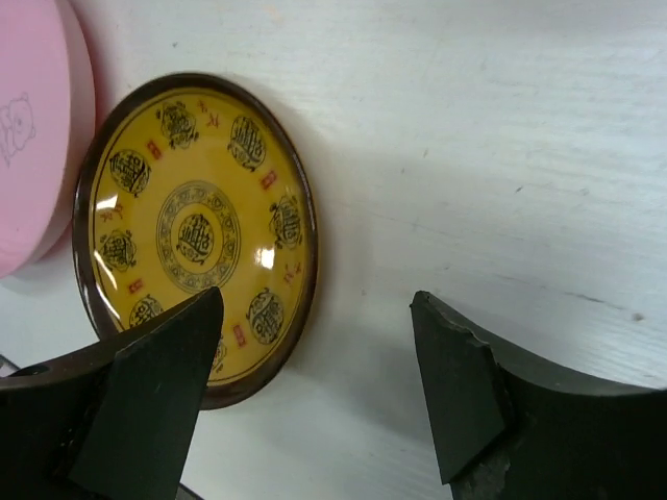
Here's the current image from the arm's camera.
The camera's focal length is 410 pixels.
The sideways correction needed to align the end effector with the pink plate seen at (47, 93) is 17.0 centimeters to the left.
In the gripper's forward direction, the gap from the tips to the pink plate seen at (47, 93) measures 15.1 centimeters.
